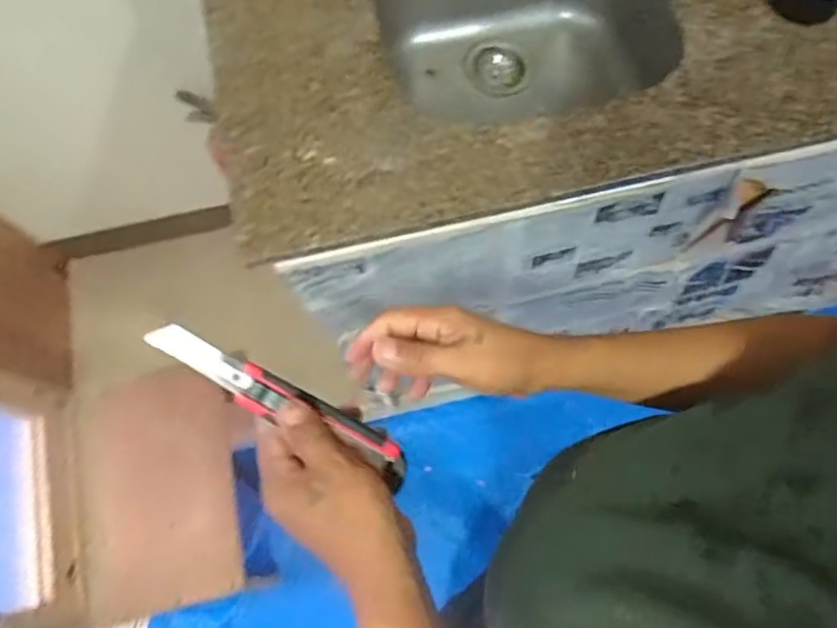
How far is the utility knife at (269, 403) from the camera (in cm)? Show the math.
Opposite edges: (155, 328), (406, 472)
True size across the view ≈ 19.9 cm
Apparent size = √((406 - 155)² + (472 - 328)²) = 289 px
Focal length ≈ 610 px
Distance = focal length × true size / apparent size = 610 × 19.9 / 289 = 42.0 cm
